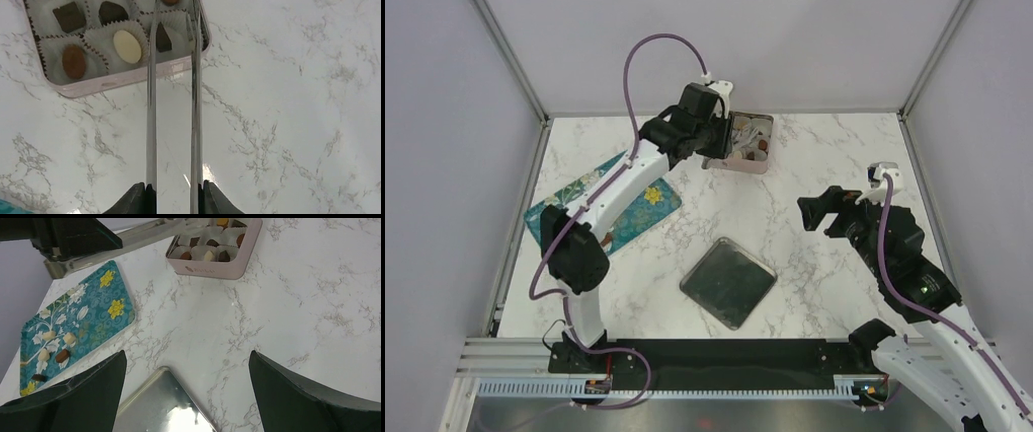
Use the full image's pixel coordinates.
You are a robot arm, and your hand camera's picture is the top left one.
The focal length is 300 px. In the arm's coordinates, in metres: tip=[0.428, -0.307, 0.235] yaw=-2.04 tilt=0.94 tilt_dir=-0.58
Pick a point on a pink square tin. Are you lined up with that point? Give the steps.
Pink square tin: pixel (118, 82)
Where the gripper would land if lowered straight down: (149, 177)
Gap right in the image ≈ -0.036 m
Gap up in the image ≈ 0.108 m
Image right, in the arm's axes = (cos(yaw), sin(yaw)) = (cos(-2.04), sin(-2.04)) = (-0.452, -0.892)
Image up, in the arm's axes = (-sin(yaw), cos(yaw)) = (0.892, -0.452)
Move = gap right × image right + gap up × image up = -0.036 × (-0.452, -0.892) + 0.108 × (0.892, -0.452) = (0.113, -0.017) m
New position = tip + move = (0.428, -0.307) + (0.113, -0.017) = (0.541, -0.324) m
Length of the move = √(0.113² + (-0.017)²) = 0.114 m
Lined up (within 0.02 m)? 0.114 ≥ 0.02, so no
